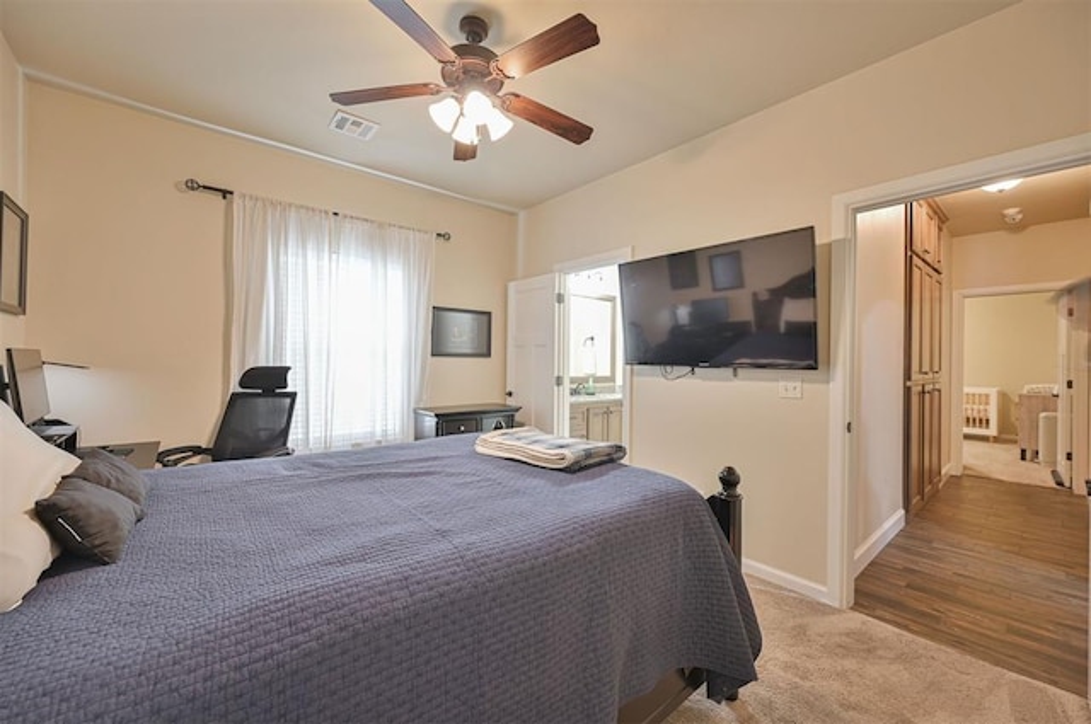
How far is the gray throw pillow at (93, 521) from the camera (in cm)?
96.6
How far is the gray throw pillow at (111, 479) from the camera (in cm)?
128.0
